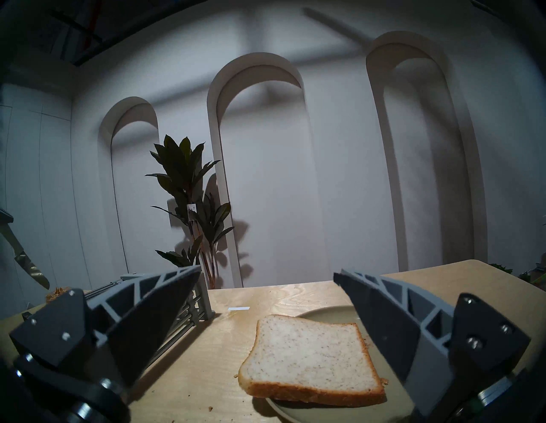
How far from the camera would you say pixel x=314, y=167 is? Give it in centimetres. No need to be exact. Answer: Approx. 171 cm.
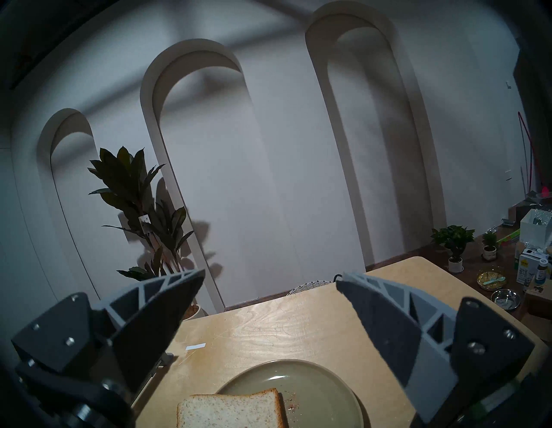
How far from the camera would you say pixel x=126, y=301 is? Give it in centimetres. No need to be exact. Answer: Approx. 8 cm.
